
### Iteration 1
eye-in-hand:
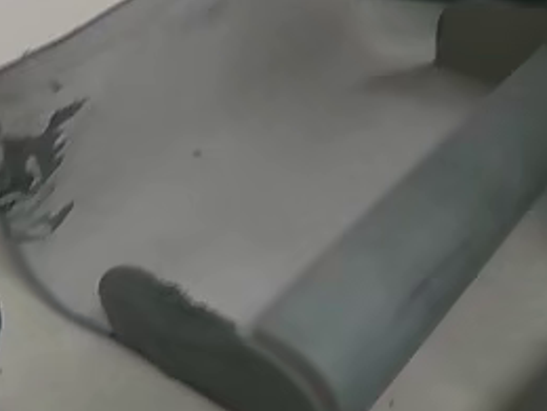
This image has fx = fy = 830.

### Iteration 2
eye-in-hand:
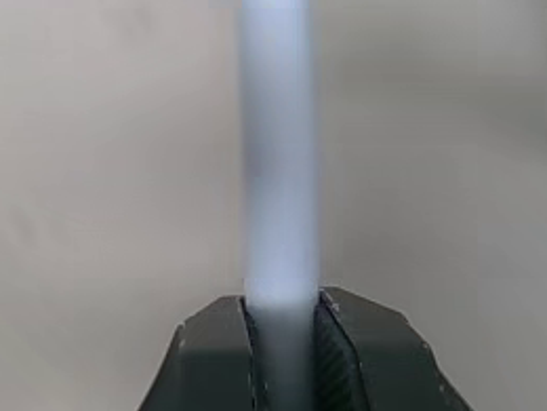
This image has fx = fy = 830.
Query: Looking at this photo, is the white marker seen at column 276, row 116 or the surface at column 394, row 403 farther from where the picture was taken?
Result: the white marker seen at column 276, row 116
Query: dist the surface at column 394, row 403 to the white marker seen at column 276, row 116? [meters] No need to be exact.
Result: approx. 0.03 m
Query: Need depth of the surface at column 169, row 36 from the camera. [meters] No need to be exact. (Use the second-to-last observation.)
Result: approx. 0.21 m
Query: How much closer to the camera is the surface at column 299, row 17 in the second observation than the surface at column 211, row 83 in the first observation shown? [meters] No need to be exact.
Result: 0.14 m
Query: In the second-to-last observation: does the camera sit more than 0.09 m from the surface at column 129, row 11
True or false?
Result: true
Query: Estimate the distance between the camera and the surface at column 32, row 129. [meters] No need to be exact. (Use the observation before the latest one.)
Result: approx. 0.19 m
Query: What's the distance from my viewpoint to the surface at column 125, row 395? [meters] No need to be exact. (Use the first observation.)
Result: approx. 0.17 m
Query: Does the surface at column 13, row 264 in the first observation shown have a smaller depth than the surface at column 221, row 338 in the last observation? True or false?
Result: false
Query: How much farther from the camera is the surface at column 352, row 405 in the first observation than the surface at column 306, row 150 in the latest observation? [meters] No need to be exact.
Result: 0.06 m
